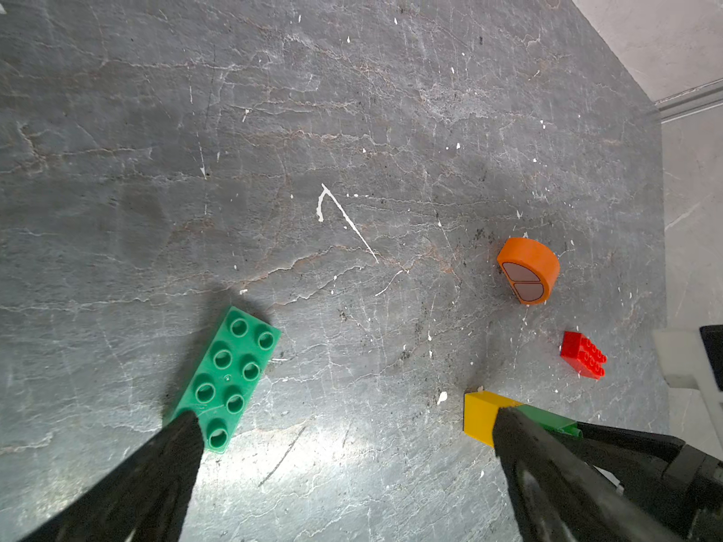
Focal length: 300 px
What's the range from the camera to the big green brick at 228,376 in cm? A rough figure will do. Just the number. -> 16
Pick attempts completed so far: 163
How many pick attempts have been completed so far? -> 163 pick attempts
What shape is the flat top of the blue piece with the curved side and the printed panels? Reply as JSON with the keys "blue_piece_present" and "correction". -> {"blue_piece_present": false, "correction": "The piece with the curved side and printed panels is orange, not blue."}
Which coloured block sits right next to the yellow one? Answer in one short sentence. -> A green block is right next to the yellow one.
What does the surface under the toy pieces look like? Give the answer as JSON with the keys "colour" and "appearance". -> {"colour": "grey", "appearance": "veined like stone, with scratches and white specks"}
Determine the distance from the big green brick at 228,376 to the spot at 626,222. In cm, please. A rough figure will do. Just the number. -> 64
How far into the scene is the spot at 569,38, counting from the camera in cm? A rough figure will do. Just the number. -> 43
